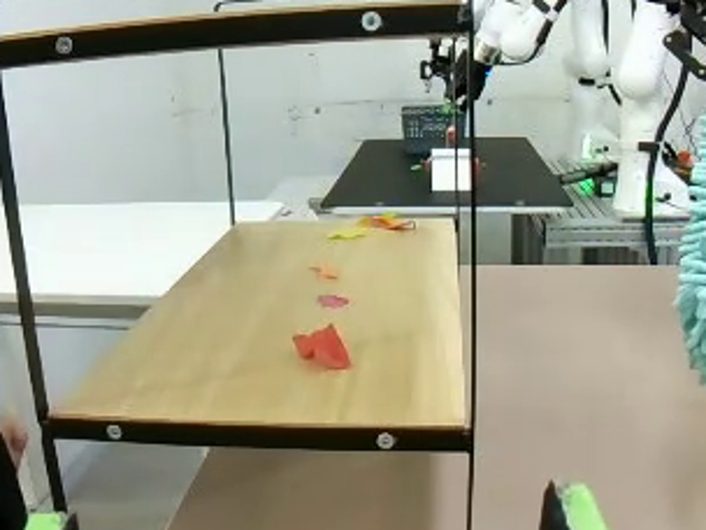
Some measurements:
Looking through the camera, point (156, 482) is about 221 centimeters away.
Between point (186, 91) and point (639, 517), the one that lies farther from the camera is point (186, 91).
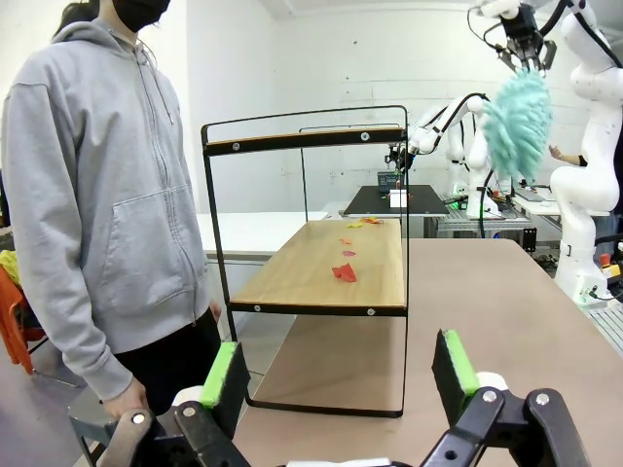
Looking through the camera, point (340, 330) is about 62 centimeters away.
Between point (220, 215) and point (606, 208), the one that lies farther from the camera is point (220, 215).
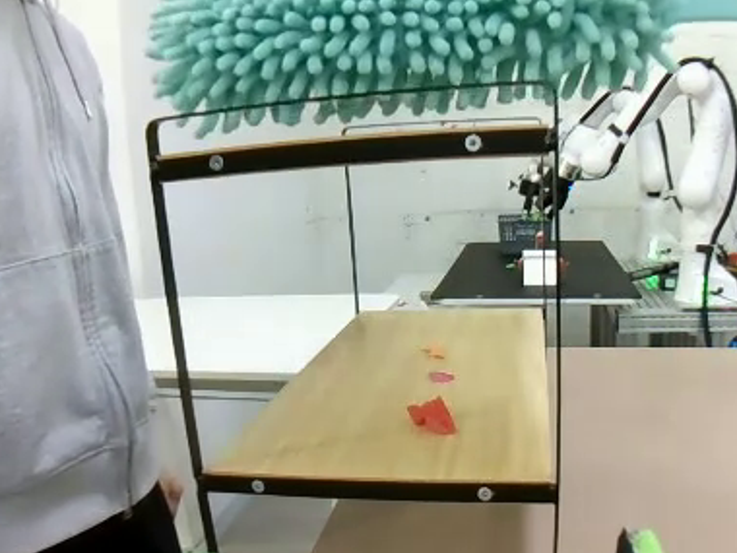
Looking through the camera, point (722, 301) is about 187 centimeters away.
Between point (233, 220) and point (51, 330), the one that lies farther from the camera is point (233, 220).
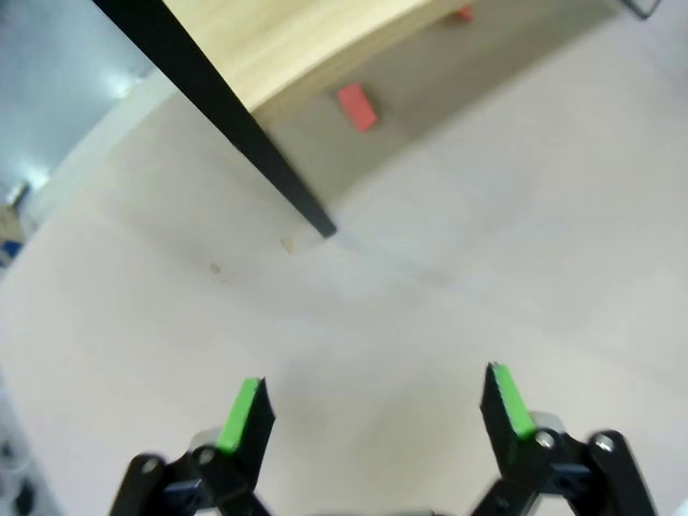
Looking through the camera, point (66, 372) is about 30 centimeters away.
Between point (324, 232) and point (496, 386), the one that lies farther from the camera is point (324, 232).
